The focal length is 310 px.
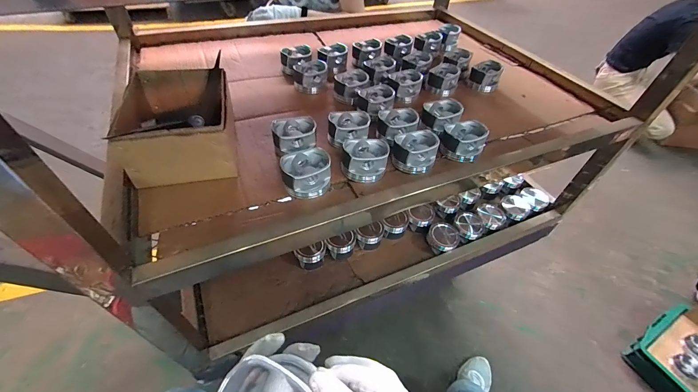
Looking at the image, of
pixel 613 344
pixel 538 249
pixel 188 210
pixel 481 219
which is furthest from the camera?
pixel 538 249

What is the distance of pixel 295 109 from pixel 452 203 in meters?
0.482

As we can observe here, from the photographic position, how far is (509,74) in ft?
2.573

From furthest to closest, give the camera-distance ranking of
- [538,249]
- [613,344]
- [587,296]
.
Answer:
[538,249]
[587,296]
[613,344]

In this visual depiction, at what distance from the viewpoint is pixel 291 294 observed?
2.256ft

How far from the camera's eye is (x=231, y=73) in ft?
2.358

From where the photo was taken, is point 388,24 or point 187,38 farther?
point 388,24

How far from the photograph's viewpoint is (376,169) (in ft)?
1.663

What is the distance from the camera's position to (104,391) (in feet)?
3.100

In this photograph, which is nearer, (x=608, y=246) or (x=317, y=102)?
(x=317, y=102)

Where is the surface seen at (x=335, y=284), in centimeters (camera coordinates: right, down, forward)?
(-3.0, 20.2, 69.9)

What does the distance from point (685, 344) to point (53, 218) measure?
168.1 centimetres

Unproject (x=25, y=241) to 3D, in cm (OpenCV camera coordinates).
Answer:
(-25.6, 3.6, 24.2)

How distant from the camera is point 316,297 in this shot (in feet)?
2.220

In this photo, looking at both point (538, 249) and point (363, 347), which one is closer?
point (363, 347)

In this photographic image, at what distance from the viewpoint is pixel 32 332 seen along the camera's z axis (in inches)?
40.81

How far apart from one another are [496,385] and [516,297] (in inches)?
12.45

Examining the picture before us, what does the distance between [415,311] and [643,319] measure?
2.655ft

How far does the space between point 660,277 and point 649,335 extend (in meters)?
0.373

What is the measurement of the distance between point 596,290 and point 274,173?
1402mm

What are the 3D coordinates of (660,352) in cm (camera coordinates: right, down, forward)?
(105.2, 52.9, 103.3)

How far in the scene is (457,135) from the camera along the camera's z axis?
55.6 centimetres

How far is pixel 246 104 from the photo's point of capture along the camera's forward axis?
650 millimetres
